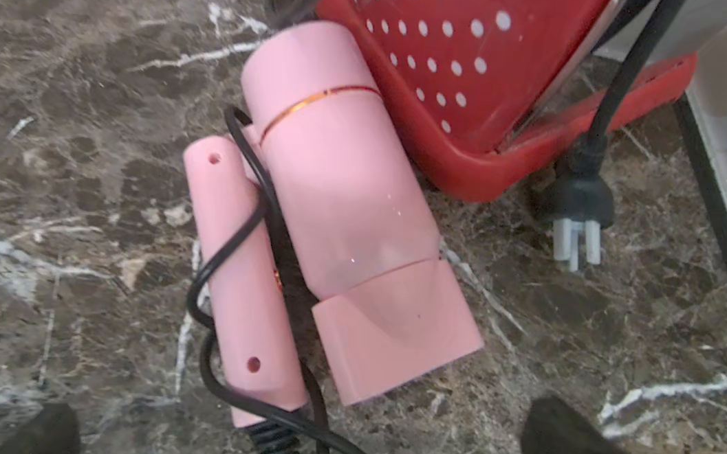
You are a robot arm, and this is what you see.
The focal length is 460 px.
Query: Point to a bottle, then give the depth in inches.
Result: not in frame
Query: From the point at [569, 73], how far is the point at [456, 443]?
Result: 6.4 inches
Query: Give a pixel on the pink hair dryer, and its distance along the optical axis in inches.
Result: [329, 183], 8.0 inches
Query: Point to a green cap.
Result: not in this picture
